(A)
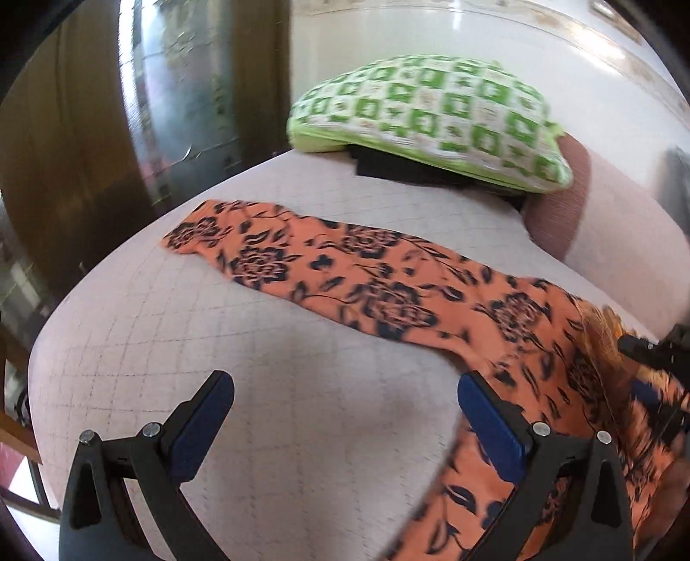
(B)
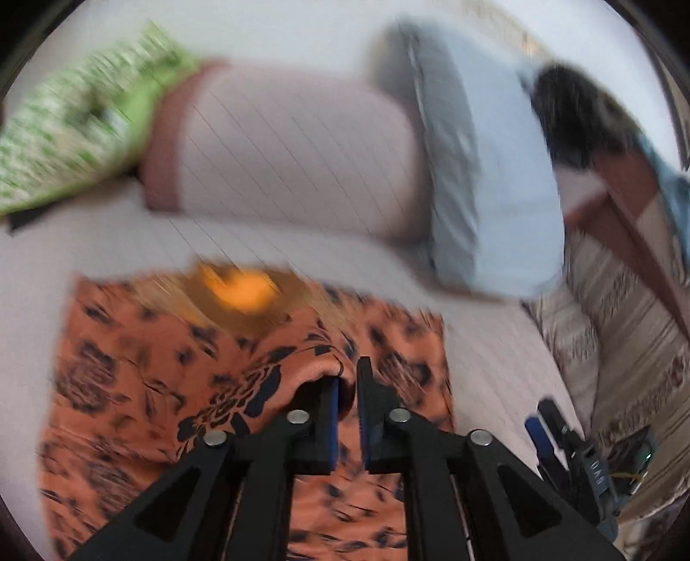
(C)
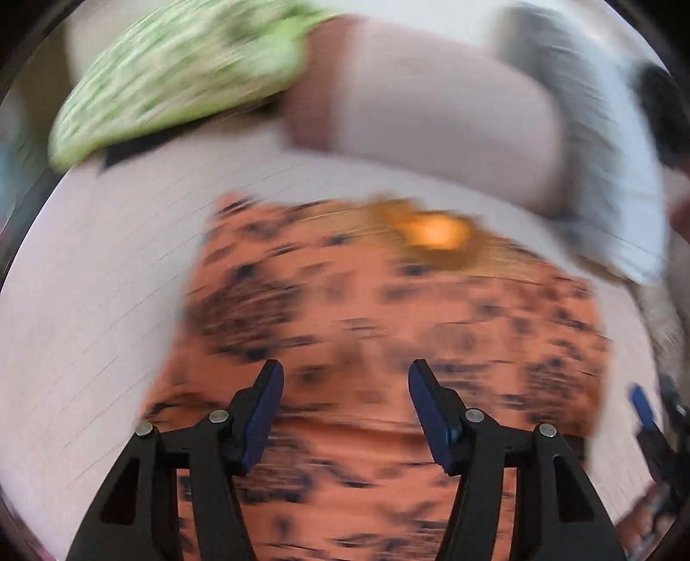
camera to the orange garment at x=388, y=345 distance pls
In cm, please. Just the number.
19.8

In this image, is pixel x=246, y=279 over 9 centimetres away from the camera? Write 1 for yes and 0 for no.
1

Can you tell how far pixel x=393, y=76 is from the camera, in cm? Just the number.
26.7

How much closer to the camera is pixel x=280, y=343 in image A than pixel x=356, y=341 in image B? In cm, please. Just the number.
9.7

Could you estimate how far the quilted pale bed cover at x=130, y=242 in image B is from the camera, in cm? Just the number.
28.7

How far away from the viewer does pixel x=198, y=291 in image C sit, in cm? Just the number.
18.7

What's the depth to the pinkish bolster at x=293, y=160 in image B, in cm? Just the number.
34.1

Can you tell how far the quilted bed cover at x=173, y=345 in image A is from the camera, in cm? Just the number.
19.6

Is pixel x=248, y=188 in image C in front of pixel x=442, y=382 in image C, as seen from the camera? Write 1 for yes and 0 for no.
0

